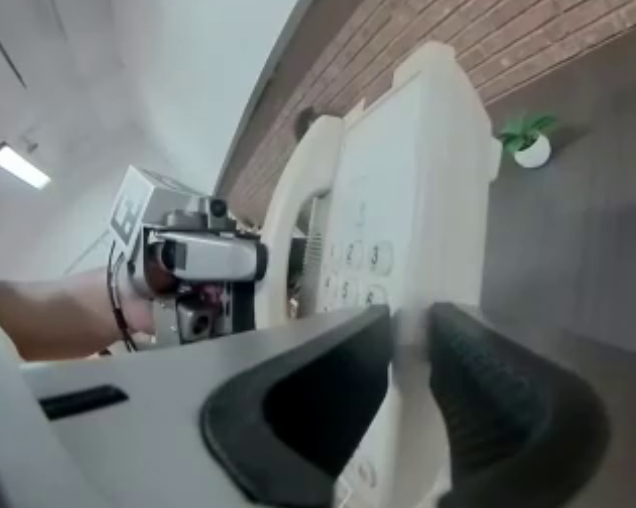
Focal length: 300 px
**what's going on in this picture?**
a gripper with black jaws is up close to a white push-button phone, with someone's arm and another device on the left and a small potted plant on a dark surface to the right.

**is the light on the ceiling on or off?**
the ceiling light is on.

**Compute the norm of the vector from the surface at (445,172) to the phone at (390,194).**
Around 1.1 in, point to point.

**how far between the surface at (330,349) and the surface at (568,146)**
Somewhere around 19.8 in.

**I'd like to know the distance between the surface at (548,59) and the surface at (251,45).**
Approximately 45.8 in.

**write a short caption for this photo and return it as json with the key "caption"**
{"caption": "a white desk phone between two grippers, with a potted plant nearby"}

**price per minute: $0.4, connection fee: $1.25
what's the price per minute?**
the price per minute is $0.4.

